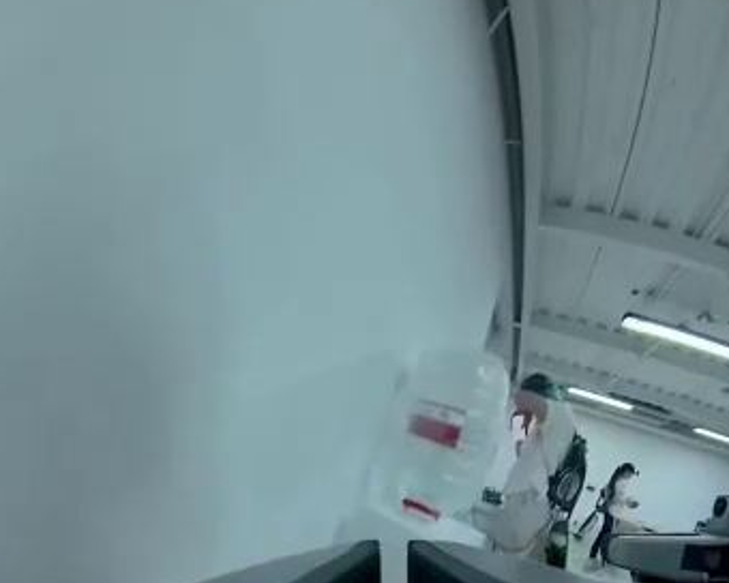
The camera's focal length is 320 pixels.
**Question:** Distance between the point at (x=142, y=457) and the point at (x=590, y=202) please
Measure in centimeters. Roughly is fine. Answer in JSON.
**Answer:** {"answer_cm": 266}

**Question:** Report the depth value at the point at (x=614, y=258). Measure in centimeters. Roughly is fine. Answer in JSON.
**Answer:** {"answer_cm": 233}

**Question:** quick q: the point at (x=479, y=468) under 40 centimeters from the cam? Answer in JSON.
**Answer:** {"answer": false}

